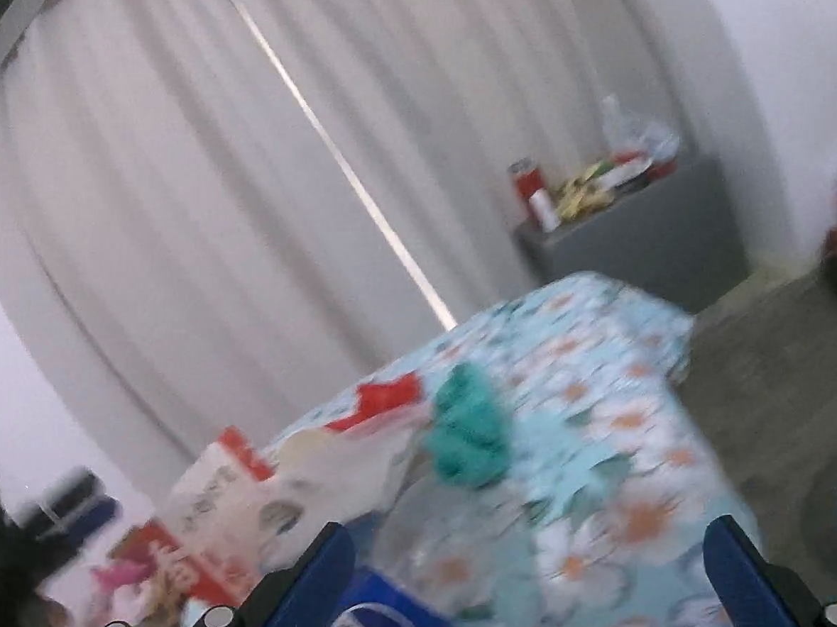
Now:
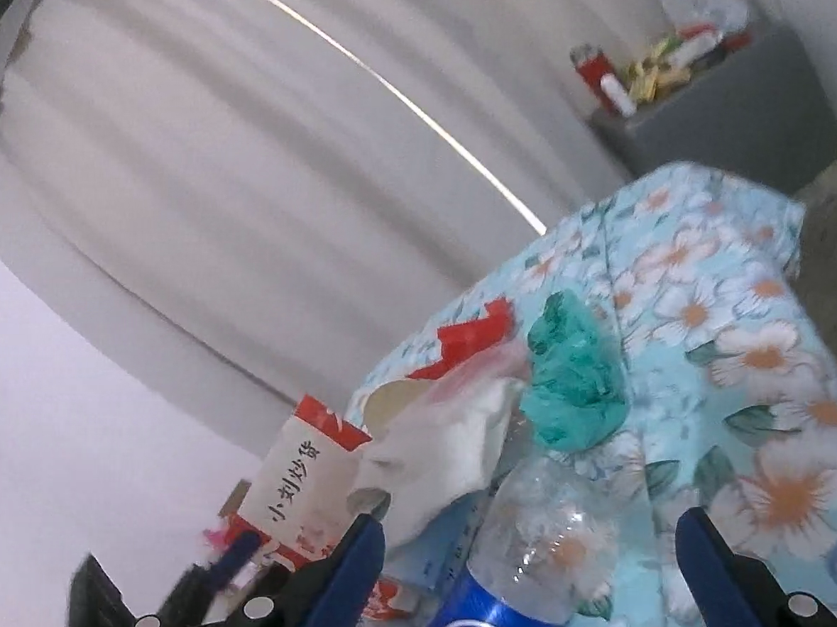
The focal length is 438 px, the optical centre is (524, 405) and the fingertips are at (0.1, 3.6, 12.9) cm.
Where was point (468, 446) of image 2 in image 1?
[374, 476]
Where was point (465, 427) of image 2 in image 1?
[373, 461]
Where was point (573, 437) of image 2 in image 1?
[467, 472]
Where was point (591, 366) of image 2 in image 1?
[487, 419]
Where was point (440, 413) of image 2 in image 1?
[353, 448]
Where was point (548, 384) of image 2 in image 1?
[452, 425]
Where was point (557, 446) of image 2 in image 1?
[452, 479]
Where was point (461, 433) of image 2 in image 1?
[369, 466]
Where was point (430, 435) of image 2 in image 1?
[343, 465]
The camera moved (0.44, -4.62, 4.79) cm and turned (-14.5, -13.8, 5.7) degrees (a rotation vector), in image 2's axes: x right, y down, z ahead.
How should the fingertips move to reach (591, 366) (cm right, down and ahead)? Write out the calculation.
Match in image 1: (487, 419)
Lens distortion: small
Without the rotation = (487, 419) rotated by (14.5, 13.8, -5.7) degrees = (590, 304)
Disparity in y = 304 - 366 = -62 px
Pixels from centre = 304 - 405 = -101 px
Depth = (focal length × move down - pixels from centre × move ahead) / disparity = (438 × (-4.62) - (-101) × 4.79) / (-62) = (-2023.56 - (-483.79)) / (-62) = -1539.77 / (-62) = 24.8 cm
Right of the camera = (x - centre x) × depth / focal length = (591 - 524) × 24.8 / 438 = 3.8 cm
Down from the camera = (y - centre y) × depth / focal length = (366 - 405) × 24.8 / 438 = -2.2 cm
From the fingertips = (right, down, depth) - fingertips = (3.8, -2.2, 24.8) - (0.1, 3.6, 12.9) = (3.7, -5.8, 11.9) cm
Would the fingertips close on that exact spot? no
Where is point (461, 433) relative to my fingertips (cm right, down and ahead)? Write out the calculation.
Match in image 1: (369, 466)
Lens distortion: small
Without the rotation = (369, 466) rotated by (14.5, 13.8, -5.7) degrees = (482, 363)
Disparity in y = 363 - 433 = -70 px
Pixels from centre = 363 - 405 = -42 px
Depth = (focal length × move down - pixels from centre × move ahead) / disparity = (438 × (-4.62) - (-42) × 4.79) / (-70) = (-2023.56 - (-201.18)) / (-70) = -1822.38 / (-70) = 26.0 cm
Right of the camera = (x - centre x) × depth / focal length = (461 - 524) × 26.0 / 438 = -3.7 cm
Down from the camera = (y - centre y) × depth / focal length = (433 - 405) × 26.0 / 438 = 1.7 cm
From the fingertips = (right, down, depth) - fingertips = (-3.7, 1.7, 26.0) - (0.1, 3.6, 12.9) = (-3.8, -1.9, 13.1) cm
Would the fingertips close on that exact spot? no
